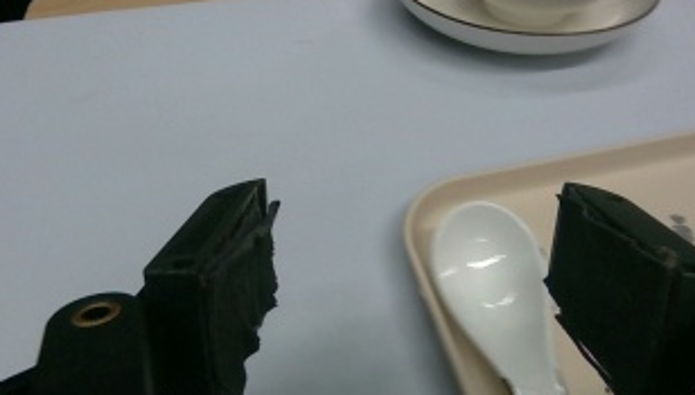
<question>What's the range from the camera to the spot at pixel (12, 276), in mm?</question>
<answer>roughly 207 millimetres</answer>
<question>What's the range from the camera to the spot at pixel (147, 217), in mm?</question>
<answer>roughly 227 millimetres</answer>
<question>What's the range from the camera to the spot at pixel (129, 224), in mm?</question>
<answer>roughly 224 millimetres</answer>
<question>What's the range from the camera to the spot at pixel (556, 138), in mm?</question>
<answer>roughly 257 millimetres</answer>
